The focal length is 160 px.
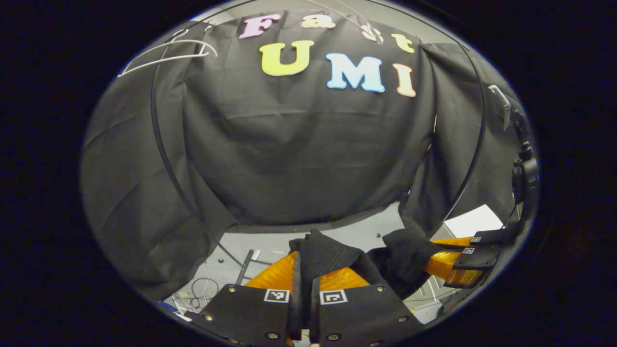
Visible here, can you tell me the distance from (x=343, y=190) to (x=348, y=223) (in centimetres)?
31.1

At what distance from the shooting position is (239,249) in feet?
3.00

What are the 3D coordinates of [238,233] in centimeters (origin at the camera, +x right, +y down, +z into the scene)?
(-54.4, 51.5, 103.3)

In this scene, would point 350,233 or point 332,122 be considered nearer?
point 332,122

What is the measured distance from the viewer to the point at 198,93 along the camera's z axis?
59.0cm

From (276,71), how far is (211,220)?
1108mm

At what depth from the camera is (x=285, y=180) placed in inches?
34.28

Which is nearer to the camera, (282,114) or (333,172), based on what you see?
(282,114)

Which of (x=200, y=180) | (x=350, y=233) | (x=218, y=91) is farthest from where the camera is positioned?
(x=350, y=233)

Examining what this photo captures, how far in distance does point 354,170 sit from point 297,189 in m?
0.36

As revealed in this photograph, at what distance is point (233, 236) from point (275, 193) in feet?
1.87

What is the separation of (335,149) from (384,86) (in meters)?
0.49

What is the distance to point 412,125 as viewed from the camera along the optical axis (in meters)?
0.68

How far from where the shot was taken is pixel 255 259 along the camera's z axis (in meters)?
0.85

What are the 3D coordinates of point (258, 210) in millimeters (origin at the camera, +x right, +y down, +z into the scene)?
(-339, 276, 987)

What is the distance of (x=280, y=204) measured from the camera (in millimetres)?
960

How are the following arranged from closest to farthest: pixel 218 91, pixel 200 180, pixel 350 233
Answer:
pixel 218 91
pixel 200 180
pixel 350 233

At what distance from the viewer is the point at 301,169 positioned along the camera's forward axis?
2.751 ft

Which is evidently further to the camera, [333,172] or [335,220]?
[335,220]

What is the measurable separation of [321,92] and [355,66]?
281 mm

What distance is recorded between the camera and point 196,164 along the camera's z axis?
0.79 metres

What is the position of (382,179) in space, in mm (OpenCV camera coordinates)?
(452, 27, 865)

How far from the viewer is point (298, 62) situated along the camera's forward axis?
591 mm
